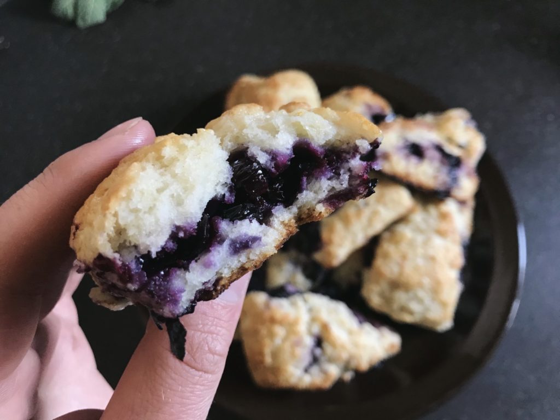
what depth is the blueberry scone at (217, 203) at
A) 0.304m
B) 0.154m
B
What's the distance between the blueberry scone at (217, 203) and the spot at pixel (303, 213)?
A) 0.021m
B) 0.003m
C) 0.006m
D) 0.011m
A
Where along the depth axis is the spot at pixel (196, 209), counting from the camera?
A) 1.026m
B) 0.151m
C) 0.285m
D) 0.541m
B
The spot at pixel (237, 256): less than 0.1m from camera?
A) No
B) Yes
A
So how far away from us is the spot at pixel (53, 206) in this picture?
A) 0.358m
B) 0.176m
B
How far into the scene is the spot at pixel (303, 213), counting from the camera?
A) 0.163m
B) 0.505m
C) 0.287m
A
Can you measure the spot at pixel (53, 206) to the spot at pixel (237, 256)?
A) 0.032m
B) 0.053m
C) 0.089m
B
